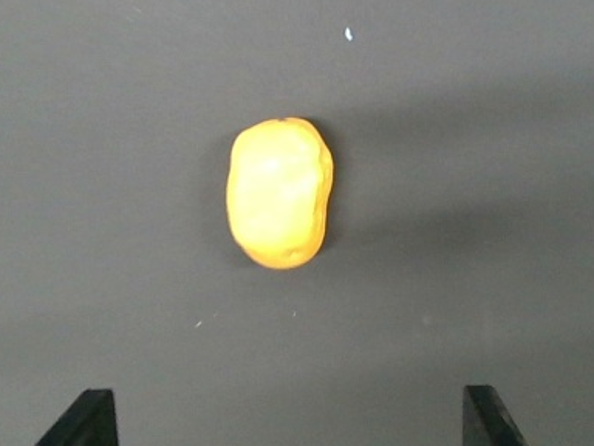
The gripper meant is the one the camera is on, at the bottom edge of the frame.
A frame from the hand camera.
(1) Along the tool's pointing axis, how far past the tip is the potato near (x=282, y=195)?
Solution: about 7.2 inches
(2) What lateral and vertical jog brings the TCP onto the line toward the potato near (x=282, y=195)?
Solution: left: 0.7 inches, then up: 1.9 inches
